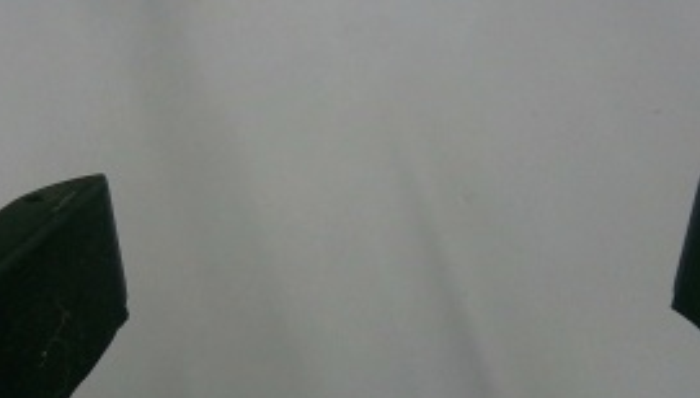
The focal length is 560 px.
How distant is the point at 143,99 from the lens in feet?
0.730

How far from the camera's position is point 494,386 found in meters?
0.187

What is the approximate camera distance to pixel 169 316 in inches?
7.84

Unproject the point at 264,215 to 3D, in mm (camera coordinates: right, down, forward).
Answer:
(-31, 6, 207)

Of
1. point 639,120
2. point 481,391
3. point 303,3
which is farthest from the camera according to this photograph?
point 303,3

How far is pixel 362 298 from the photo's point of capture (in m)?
0.197

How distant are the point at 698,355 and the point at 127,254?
0.664 ft

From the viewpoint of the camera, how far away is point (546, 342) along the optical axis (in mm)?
190

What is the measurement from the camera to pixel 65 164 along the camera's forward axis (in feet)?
0.712

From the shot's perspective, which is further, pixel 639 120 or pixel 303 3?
pixel 303 3

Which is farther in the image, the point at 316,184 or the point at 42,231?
the point at 316,184

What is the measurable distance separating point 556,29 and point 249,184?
0.135 meters

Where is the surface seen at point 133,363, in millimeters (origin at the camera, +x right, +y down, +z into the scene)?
(-75, 57, 195)

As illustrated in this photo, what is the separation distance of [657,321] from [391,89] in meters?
0.126

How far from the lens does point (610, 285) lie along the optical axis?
0.636ft

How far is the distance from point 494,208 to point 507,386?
0.062 m

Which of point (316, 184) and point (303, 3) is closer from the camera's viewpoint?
point (316, 184)

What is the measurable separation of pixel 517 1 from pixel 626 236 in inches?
4.00

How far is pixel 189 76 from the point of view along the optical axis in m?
0.224

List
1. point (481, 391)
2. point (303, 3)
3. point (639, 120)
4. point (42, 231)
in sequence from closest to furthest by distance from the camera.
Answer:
point (42, 231), point (481, 391), point (639, 120), point (303, 3)

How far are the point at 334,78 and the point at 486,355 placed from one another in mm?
117

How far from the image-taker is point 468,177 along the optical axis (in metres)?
0.207

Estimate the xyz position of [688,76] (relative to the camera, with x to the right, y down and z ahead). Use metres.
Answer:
(0.130, -0.047, 0.213)
